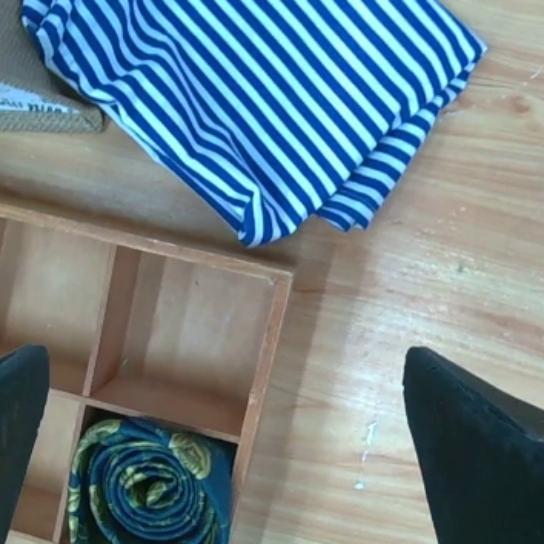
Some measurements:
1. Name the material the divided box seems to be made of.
Wood
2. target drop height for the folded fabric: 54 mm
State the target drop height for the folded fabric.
The target drop height is 54 mm.
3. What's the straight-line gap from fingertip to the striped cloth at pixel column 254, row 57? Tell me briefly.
The fingertips are 8.3 in from the striped cloth at pixel column 254, row 57.
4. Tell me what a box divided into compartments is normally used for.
Sorting and storing small items
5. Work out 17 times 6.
102
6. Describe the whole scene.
A blue and white striped cloth lies folded on a light wood-grain surface, beside a brown woven-looking item at the top left. Below it is a divided wooden box with a rolled dark blue-green patterned fabric in one compartment. Two dark gripper fingers show at the left and right edges.
